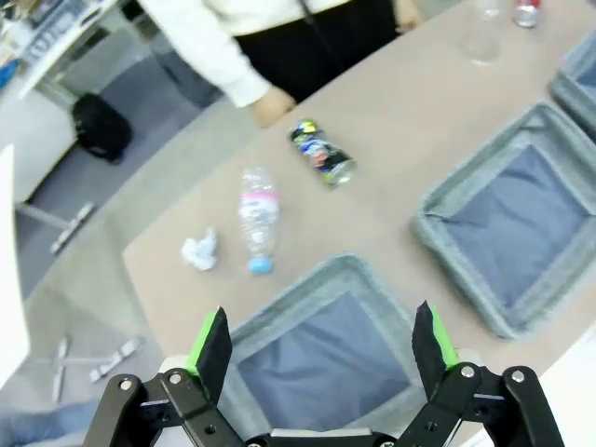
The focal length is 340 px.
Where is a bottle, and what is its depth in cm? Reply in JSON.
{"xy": [259, 200], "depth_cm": 49.2}
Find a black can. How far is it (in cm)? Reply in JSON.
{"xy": [328, 158], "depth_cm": 48.2}
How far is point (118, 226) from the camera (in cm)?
184.4
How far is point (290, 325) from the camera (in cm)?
46.8
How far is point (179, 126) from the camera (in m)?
1.934
